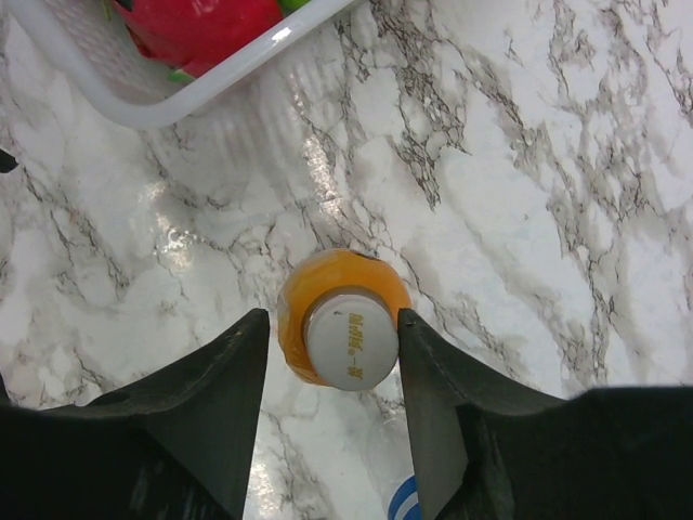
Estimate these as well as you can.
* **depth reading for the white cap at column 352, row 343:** 0.149 meters
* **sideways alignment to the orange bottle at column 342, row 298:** Right by 0.004 meters
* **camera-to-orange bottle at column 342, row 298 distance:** 0.151 meters
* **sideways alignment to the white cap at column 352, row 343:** Right by 0.007 meters
